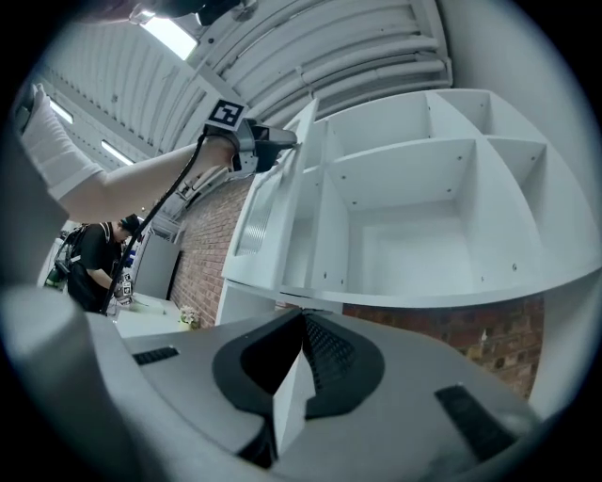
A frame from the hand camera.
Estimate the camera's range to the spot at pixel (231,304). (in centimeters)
38.3cm, roughly.

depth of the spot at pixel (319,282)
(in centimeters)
Roughly 27.2cm.

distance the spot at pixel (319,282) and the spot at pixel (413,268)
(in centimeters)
It's about 31.0cm.

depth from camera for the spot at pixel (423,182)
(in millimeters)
The depth is 315mm.

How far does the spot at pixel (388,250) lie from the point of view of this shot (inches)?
The camera is 16.3in from the spot at pixel (388,250).

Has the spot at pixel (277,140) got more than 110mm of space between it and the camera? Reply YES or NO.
YES

